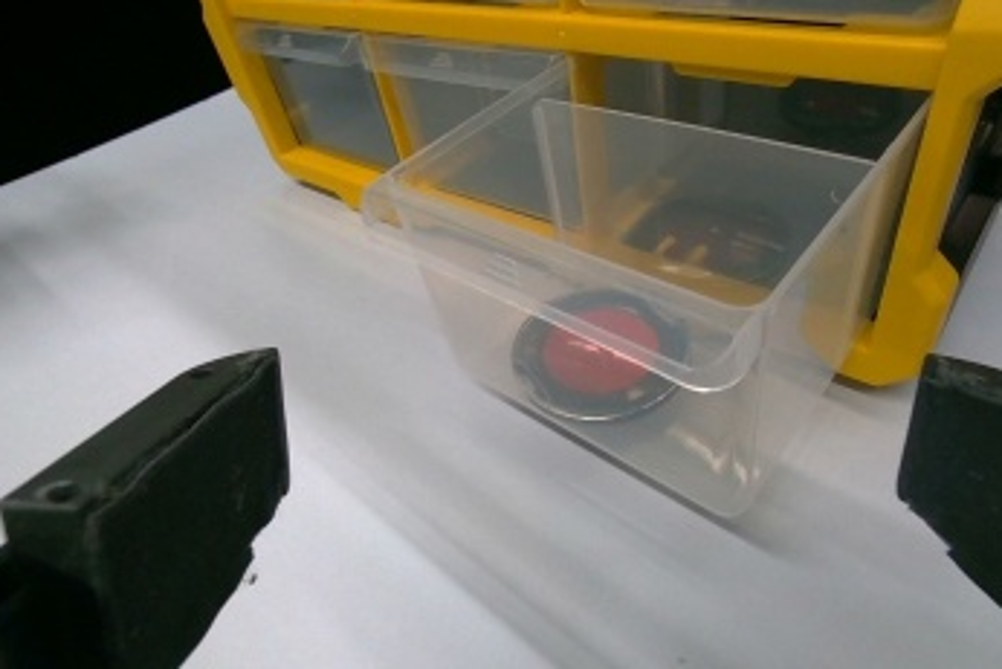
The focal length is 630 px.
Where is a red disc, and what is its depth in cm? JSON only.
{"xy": [586, 369], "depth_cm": 17.6}
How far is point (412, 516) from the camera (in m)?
0.215
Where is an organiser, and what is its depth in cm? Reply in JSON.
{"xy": [676, 372], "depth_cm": 12.2}
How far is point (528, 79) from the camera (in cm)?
23.8
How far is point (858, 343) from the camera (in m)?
0.212
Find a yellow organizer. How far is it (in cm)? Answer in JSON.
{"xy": [945, 39], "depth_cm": 15.2}
